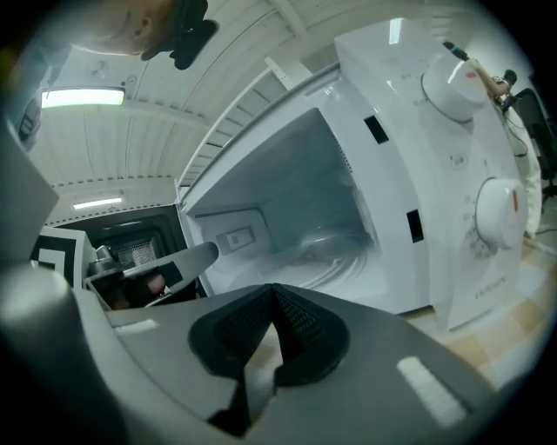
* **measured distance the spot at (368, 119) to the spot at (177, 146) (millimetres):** 3103
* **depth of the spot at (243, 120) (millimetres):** 1071
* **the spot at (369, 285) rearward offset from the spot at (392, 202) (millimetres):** 29
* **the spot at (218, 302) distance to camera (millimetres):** 67
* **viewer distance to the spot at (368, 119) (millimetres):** 73
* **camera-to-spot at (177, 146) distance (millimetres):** 2013
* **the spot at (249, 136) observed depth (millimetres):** 128
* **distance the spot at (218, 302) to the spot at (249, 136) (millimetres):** 154
